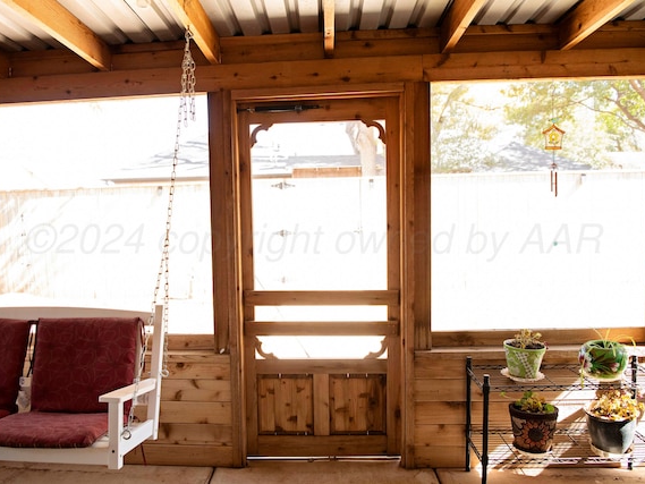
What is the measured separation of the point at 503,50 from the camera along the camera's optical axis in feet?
8.33

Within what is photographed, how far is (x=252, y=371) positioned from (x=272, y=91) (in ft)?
5.52

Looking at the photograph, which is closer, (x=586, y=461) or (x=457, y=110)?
(x=586, y=461)

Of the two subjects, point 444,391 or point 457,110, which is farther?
point 457,110

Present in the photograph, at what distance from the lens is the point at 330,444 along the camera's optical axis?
2701mm

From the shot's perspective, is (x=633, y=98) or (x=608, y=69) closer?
(x=608, y=69)

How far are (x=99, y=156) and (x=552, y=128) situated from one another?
3.37 metres

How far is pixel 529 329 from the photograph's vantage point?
2622 millimetres

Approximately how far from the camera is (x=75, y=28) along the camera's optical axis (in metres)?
2.26

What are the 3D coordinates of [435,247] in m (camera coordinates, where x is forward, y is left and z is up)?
(2.74, -0.70, -0.03)

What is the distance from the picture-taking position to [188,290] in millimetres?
2851

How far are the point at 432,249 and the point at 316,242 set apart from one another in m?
0.71

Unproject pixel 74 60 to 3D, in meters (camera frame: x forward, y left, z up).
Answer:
(2.65, 1.51, 1.10)

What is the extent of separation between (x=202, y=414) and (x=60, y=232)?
1.58 metres

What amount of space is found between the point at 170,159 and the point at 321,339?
1.89 metres

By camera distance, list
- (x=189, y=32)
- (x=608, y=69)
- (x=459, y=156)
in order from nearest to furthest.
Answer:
(x=189, y=32), (x=608, y=69), (x=459, y=156)

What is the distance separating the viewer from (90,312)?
2229 millimetres

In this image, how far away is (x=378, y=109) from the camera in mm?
2636

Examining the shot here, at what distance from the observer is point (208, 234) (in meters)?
2.79

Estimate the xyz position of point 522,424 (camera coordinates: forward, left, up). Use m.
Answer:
(2.30, -1.03, -0.94)

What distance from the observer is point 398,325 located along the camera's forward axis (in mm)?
2672

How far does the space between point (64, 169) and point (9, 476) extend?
113 inches

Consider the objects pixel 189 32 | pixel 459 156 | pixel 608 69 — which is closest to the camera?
pixel 189 32
